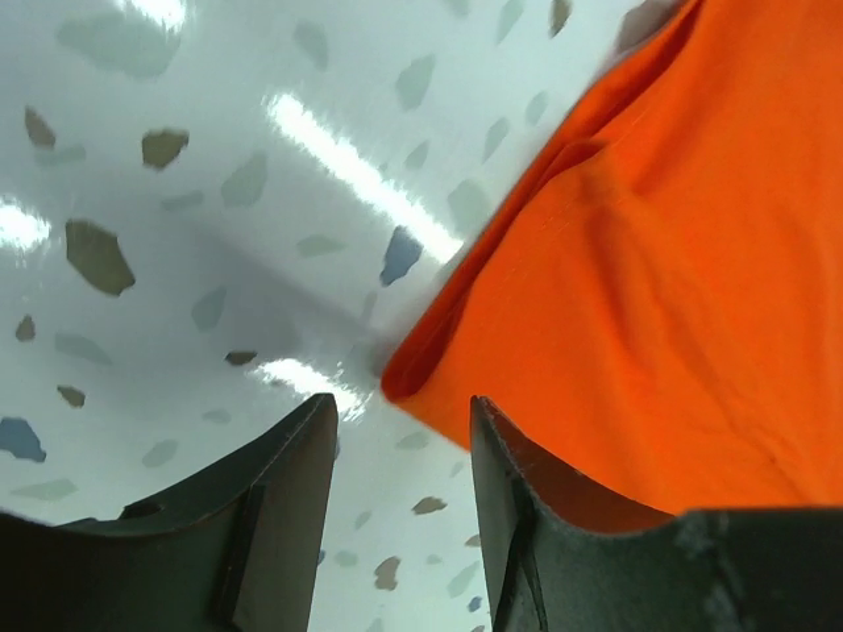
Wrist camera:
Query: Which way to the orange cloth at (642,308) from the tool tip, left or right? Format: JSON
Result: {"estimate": "right"}
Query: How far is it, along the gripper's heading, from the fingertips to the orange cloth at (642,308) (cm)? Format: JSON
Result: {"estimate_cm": 6.6}
